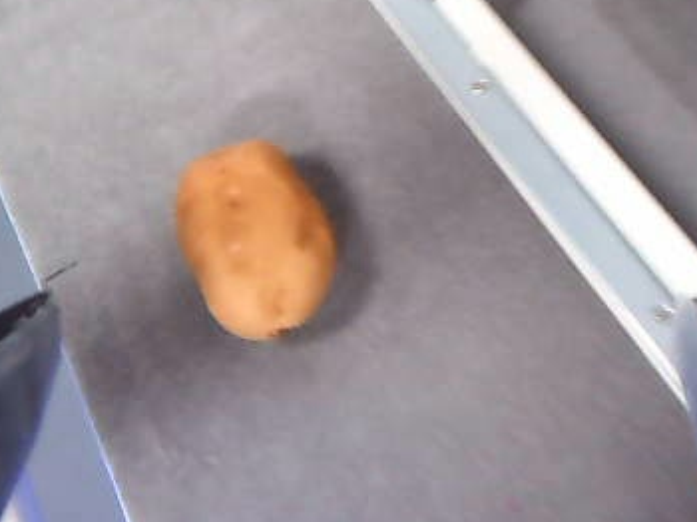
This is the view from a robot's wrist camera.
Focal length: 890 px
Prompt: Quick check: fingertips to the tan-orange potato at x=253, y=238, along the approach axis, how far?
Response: 0.220 meters

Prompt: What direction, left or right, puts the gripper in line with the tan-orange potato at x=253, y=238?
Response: Left

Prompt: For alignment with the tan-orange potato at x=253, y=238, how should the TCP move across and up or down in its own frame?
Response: 0.054 meters to the left, 0.101 meters down

